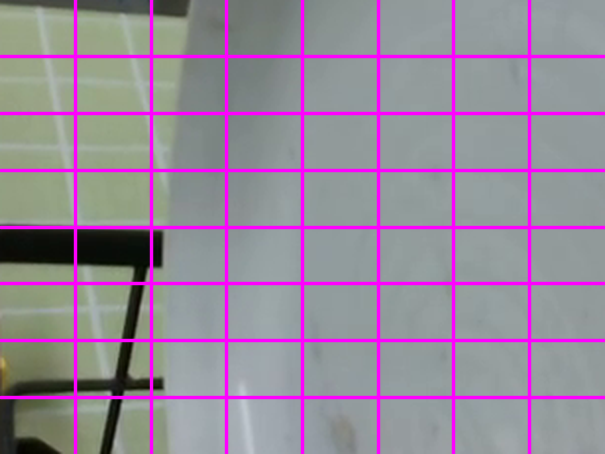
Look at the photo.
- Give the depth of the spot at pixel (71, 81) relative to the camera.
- 54.4 cm
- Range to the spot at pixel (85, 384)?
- 32.0 cm
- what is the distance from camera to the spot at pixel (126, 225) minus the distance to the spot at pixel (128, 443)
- 8.2 cm
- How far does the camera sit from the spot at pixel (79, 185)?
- 49.1 cm
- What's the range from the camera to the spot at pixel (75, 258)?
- 28.4 cm
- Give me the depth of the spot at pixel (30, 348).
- 42.0 cm
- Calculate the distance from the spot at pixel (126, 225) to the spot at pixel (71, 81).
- 9.7 cm
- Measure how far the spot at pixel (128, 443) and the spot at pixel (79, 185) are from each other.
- 13.3 cm
